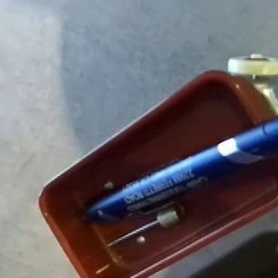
**Question:** Please report the distance between the lens and the surface at (183, 275). [mm] No need to be exact.
**Answer:** 307 mm

**Question:** How far are the surface at (8, 103) and the surface at (61, 22) from each other in mm? No need to be exact.
**Answer:** 60 mm

**Question:** Find the distance between the surface at (183, 275) and the surface at (198, 52). [mm] No need to be exact.
**Answer:** 110 mm

**Question:** What's the straight distance from the surface at (57, 131) over to the surface at (117, 61) in mm? No need to be exact.
**Answer:** 55 mm

**Question:** The surface at (117, 61) is how far from the camera in mm? No need to be exact.
**Answer:** 293 mm

**Question:** Please report the distance between the lens and the surface at (59, 47). [mm] No need to be exact.
**Answer:** 311 mm

